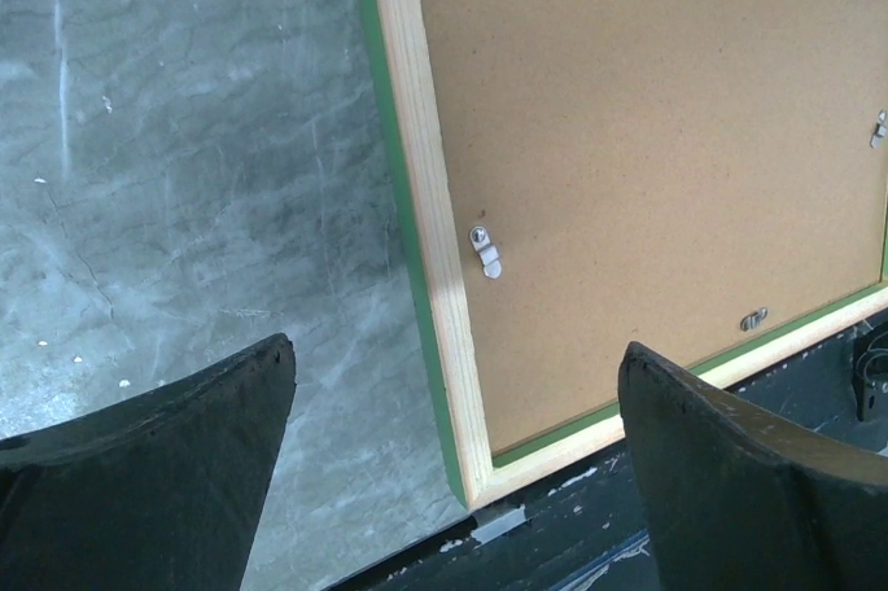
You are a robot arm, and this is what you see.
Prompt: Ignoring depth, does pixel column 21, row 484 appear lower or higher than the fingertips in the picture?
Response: Lower

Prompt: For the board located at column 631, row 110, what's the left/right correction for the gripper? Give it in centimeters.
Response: Right: 7.5 cm

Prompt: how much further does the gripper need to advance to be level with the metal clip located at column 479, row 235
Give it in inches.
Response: 3.2 in

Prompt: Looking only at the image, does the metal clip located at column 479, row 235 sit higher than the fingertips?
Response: Yes

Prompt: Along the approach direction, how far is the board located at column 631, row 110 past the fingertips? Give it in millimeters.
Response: 143 mm

